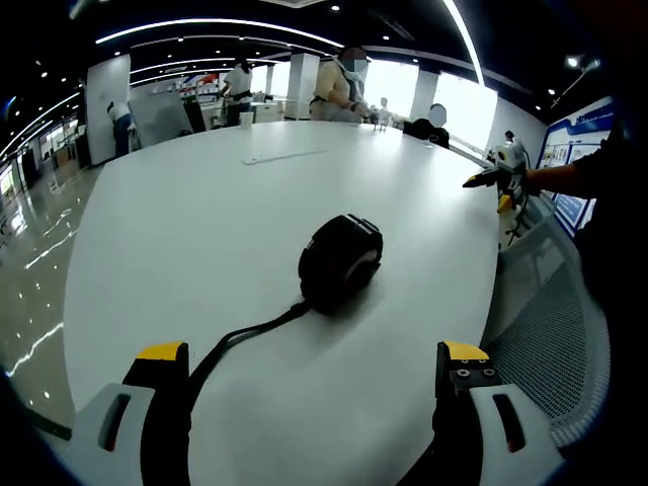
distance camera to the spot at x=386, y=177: 0.57 m
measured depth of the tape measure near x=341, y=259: 0.17 m
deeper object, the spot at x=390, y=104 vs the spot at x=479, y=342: the spot at x=390, y=104
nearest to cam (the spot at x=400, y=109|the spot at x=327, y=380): the spot at x=327, y=380
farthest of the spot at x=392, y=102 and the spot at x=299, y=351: the spot at x=392, y=102
